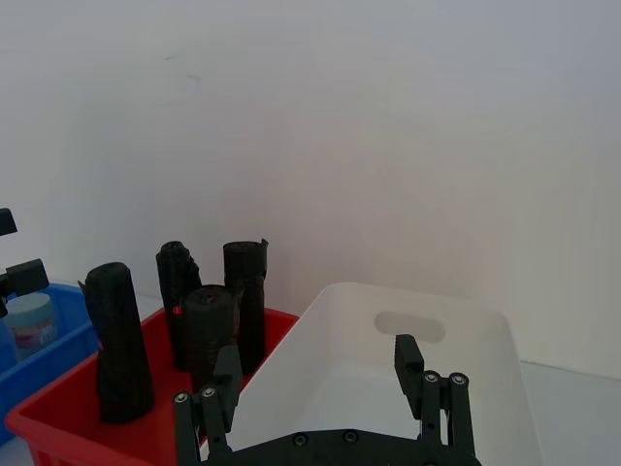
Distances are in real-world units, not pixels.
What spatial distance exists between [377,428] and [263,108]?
398 mm

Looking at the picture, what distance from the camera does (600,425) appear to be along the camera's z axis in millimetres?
404

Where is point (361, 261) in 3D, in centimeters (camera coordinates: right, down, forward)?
(7.3, 3.8, 52.3)

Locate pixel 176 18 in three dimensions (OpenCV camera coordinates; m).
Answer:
(-0.170, -0.276, 0.488)

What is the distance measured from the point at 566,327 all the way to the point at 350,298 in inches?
10.74

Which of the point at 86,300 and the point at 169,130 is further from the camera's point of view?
the point at 169,130

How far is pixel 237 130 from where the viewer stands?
0.514 metres

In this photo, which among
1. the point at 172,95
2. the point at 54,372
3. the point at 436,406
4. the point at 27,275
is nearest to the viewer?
the point at 436,406

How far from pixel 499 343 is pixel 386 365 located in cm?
13.2

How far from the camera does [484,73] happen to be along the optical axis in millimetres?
405

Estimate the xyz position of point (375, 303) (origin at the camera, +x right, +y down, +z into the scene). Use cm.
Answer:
(7.8, 8.2, 44.8)

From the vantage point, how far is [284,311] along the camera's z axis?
58.5cm

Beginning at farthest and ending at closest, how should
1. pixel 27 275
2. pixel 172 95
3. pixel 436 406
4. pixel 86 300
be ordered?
pixel 172 95
pixel 86 300
pixel 27 275
pixel 436 406

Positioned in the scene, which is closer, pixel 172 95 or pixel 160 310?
pixel 160 310

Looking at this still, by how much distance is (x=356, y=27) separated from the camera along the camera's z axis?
0.428 metres

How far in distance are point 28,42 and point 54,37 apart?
5.1 cm

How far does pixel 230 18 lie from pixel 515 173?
1.266 feet

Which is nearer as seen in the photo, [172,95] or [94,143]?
[172,95]

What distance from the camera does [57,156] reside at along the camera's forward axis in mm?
617

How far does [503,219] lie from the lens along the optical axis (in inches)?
17.72

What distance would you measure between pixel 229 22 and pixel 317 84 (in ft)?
0.445

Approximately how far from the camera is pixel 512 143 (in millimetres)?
419

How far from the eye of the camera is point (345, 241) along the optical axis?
520 millimetres
